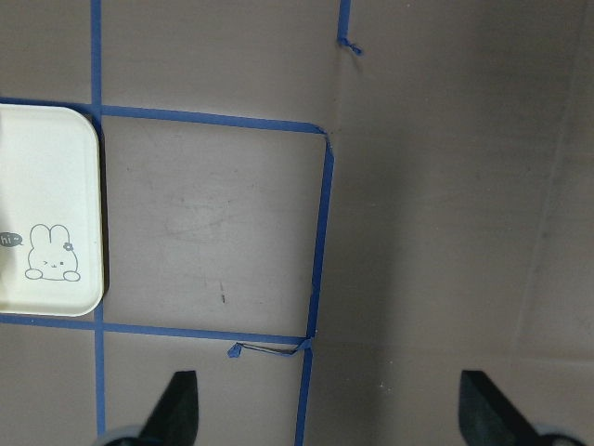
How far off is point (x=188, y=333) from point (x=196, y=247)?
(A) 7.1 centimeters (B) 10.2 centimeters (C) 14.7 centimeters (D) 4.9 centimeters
(B) 10.2 centimeters
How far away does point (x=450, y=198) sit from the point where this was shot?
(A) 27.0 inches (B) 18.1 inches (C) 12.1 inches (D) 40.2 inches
(B) 18.1 inches
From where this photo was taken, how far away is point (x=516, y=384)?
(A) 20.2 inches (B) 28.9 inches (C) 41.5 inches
(A) 20.2 inches
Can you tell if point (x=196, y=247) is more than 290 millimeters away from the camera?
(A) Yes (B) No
(A) Yes
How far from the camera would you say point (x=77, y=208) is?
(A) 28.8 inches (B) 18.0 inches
(B) 18.0 inches
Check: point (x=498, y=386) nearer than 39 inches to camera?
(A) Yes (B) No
(A) Yes
